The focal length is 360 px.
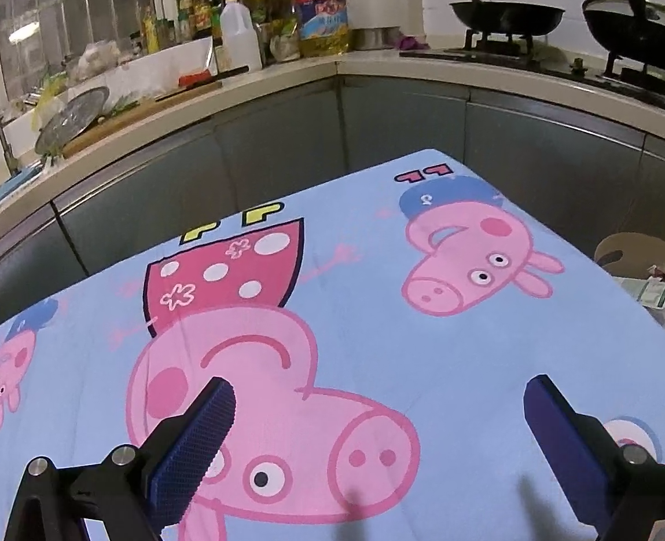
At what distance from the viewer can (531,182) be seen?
0.629 metres

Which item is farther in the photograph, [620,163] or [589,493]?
[620,163]

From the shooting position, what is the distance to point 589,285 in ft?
0.882

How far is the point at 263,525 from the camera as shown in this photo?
179 mm

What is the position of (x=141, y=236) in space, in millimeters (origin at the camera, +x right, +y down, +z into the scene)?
(-405, -73, 669)

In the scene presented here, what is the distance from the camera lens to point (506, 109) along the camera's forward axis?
591 millimetres

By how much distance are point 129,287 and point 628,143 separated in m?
0.802

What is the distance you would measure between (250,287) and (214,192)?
49.7cm

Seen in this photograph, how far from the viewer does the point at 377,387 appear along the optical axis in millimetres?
243

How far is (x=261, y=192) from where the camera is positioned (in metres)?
0.855

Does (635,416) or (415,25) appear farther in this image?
(415,25)

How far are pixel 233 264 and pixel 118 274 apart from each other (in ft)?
0.596

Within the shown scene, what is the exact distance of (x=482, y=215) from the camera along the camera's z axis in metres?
0.372

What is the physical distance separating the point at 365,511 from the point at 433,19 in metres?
1.412

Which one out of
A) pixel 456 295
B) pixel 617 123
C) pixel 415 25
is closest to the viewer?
pixel 456 295

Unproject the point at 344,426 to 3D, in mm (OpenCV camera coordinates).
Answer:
(6, 106, 225)

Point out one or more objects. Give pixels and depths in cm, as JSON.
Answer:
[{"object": "big yellow oil bottle", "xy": [324, 19], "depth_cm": 90.3}, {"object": "light blue cartoon-pig tablecloth", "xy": [441, 343], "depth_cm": 26.2}]

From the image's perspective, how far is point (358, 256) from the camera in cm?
35.3
